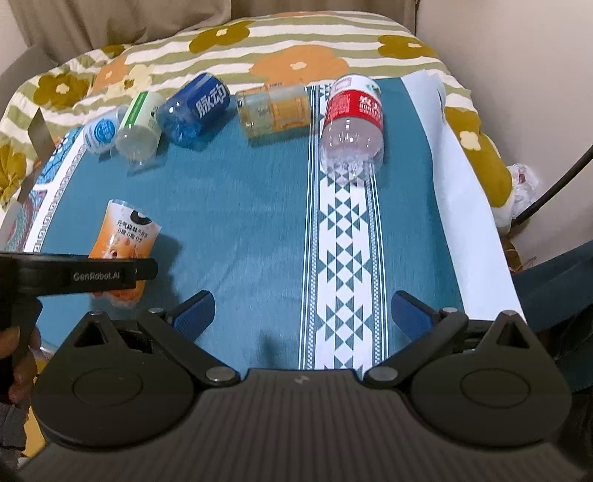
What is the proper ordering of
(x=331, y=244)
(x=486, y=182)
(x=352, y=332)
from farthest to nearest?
(x=486, y=182) > (x=331, y=244) > (x=352, y=332)

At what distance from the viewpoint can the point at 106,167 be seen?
331 mm

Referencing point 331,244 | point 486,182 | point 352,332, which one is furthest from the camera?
point 486,182

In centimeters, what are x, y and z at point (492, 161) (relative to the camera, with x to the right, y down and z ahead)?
(36.6, -13.9, 42.1)

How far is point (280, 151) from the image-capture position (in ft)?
0.995

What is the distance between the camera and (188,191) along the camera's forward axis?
29.0cm

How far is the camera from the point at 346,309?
21.7 cm

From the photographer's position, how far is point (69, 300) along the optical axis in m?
0.238

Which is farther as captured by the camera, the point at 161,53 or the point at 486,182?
the point at 161,53

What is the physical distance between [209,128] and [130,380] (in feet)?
1.126

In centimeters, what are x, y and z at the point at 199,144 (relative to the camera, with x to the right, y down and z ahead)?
(-12.8, -11.6, 32.3)

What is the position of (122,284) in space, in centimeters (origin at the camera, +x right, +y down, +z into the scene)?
(-12.7, 3.6, 16.6)

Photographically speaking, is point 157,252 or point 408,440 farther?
point 157,252

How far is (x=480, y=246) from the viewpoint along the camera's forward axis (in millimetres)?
175

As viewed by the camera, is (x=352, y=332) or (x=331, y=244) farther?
(x=331, y=244)

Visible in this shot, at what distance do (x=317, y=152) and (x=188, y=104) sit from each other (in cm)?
16.3

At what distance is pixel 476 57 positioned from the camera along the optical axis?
0.576m

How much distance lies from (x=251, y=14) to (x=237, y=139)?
111.3 centimetres

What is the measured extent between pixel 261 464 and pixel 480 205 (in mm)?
222

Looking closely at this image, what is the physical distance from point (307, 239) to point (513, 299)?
182mm

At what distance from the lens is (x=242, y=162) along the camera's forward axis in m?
0.301

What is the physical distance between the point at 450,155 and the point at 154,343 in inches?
9.93

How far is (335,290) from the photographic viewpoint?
0.738ft
